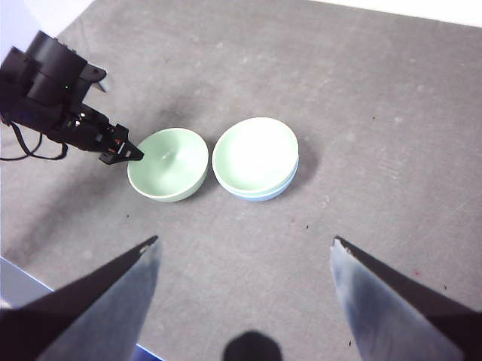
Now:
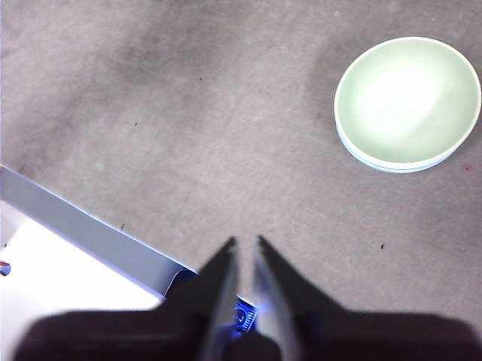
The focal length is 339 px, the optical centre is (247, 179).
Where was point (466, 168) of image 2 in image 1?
[417, 273]
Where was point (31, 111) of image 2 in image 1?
[26, 197]
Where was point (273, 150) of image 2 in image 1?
[253, 247]
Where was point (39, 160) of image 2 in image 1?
[27, 245]
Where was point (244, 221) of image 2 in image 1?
[224, 315]
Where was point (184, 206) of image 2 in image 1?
[167, 297]
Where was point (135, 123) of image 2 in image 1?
[128, 215]
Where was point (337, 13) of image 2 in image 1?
[308, 137]
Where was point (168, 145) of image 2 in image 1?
[156, 237]
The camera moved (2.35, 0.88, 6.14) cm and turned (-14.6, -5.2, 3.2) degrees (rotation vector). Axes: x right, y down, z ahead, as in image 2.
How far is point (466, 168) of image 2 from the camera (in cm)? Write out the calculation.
In image 1: (417, 273)
Lens distortion: small
Without the rotation = (417, 273) rotated by (14.6, 5.2, -3.2) degrees = (454, 176)
Disparity in x = 454 − 466 = -12 px
Pixels from centre = 454 − 247 = 207 px
Depth = (focal length × move right − pixels from centre × move ahead) / disparity = (339 × 2.35 − 207 × 6.14) / (-12) = (796.65 − 1270.98) / (-12) = -474.33 / (-12) = 39.5 cm
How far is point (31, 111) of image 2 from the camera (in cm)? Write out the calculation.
In image 1: (26, 197)
Lens distortion: small
Without the rotation = (26, 197) rotated by (14.6, 5.2, -3.2) degrees = (64, 122)
Disparity in x = 64 − 31 = 33 px
Pixels from centre = 64 − 247 = -183 px
Depth = (focal length × move right − pixels from centre × move ahead) / disparity = (339 × 2.35 − (-183) × 6.14) / 33 = (796.65 − (-1123.62)) / 33 = 1920.27 / 33 = 58.2 cm
